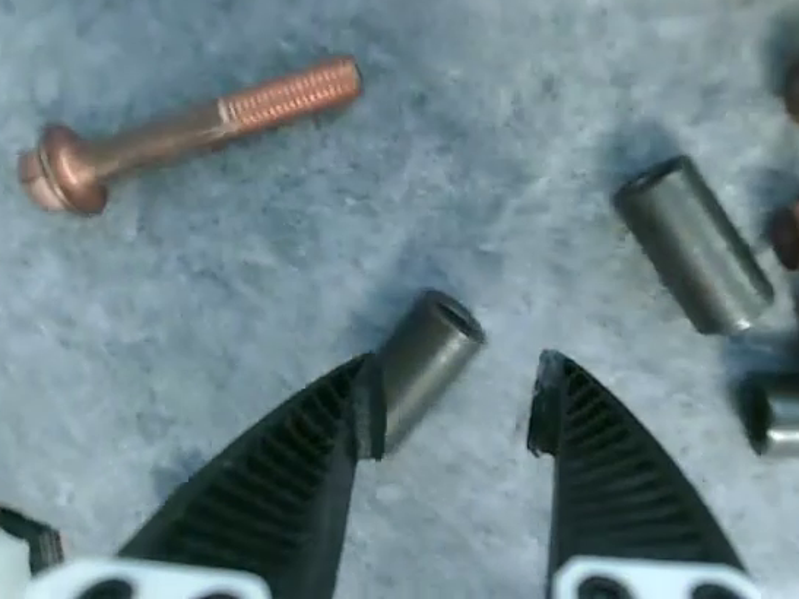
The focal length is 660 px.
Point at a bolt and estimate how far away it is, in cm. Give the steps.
Position in the image: (66, 171)
Endpoints: (20, 181), (342, 106)
Size in the image = √((342 − 20)² + (181 − 106)²) = 331 px
Real size ≈ 6.9 cm
Distance = focal length × real size ÷ size in the image = 660 × 6.9 ÷ 331 = 13.8 cm
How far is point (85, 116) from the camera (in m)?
0.148
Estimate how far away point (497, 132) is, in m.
0.141
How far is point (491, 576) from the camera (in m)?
0.161
